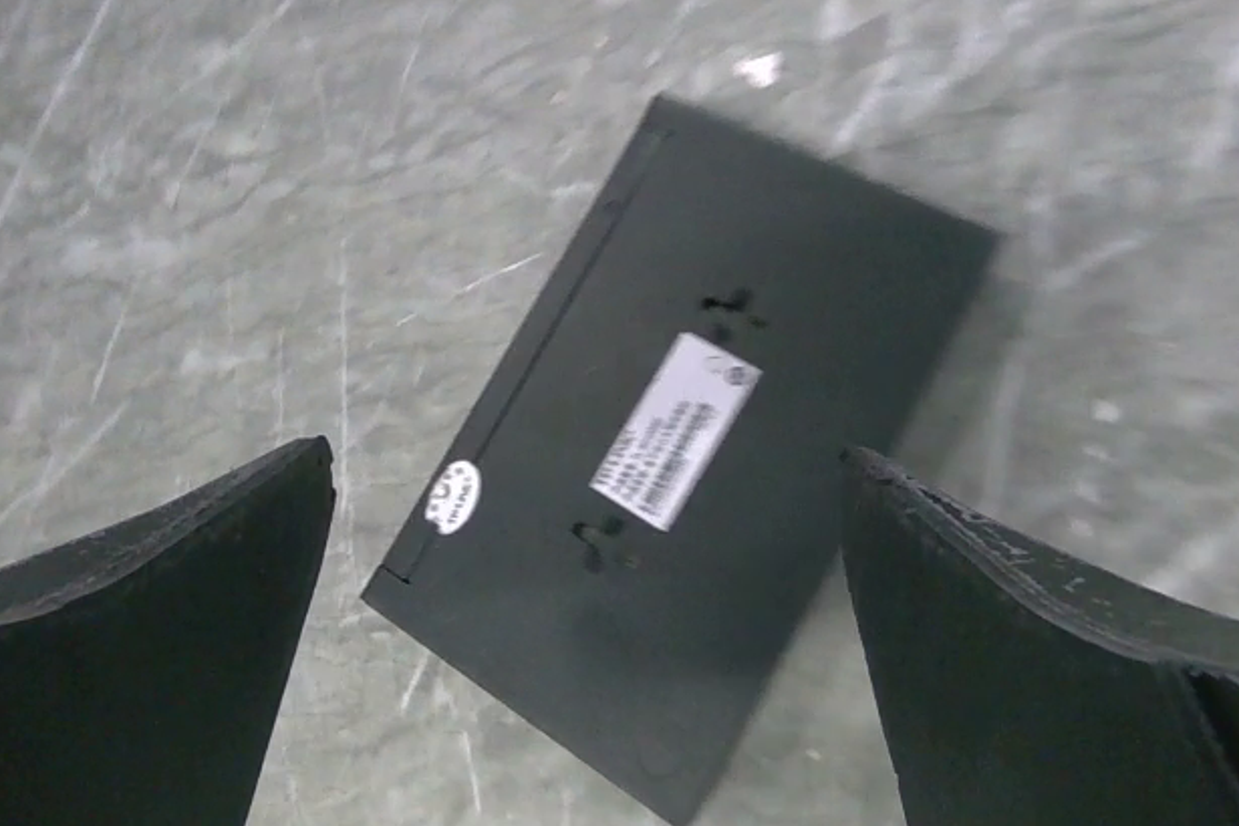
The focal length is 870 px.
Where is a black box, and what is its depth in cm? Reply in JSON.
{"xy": [683, 474], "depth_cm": 21.2}
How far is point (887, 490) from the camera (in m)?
0.121
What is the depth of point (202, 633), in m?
0.103
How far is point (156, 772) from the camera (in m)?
0.092
